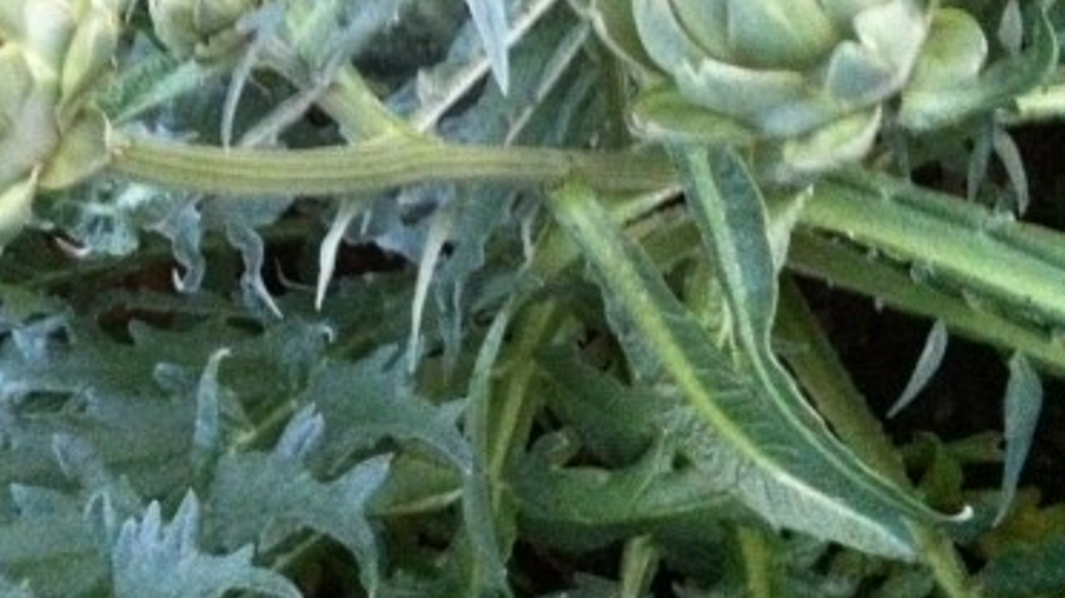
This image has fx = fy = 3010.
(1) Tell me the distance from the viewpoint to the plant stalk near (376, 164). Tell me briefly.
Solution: The plant stalk near (376, 164) lies at roughly 0.69 m from the camera.
